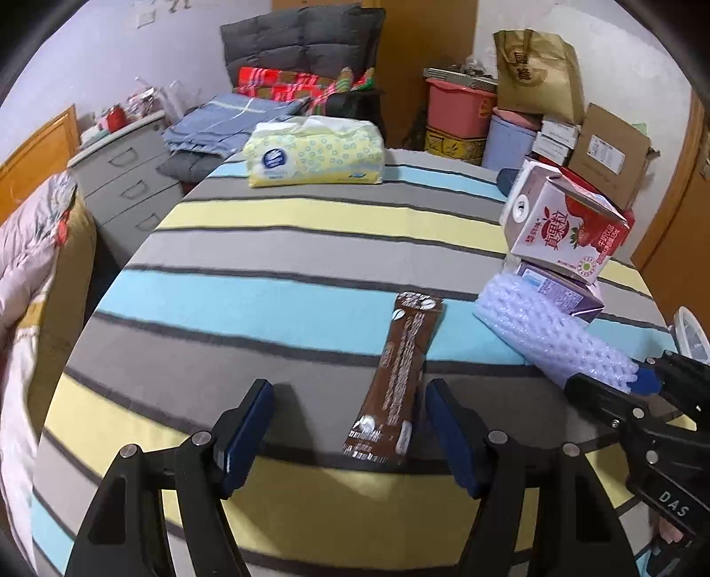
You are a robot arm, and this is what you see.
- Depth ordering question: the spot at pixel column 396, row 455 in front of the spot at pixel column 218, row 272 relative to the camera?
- Yep
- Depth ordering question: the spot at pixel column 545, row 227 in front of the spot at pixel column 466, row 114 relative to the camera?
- Yep
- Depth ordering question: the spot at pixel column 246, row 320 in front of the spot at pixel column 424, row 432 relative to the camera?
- Nope
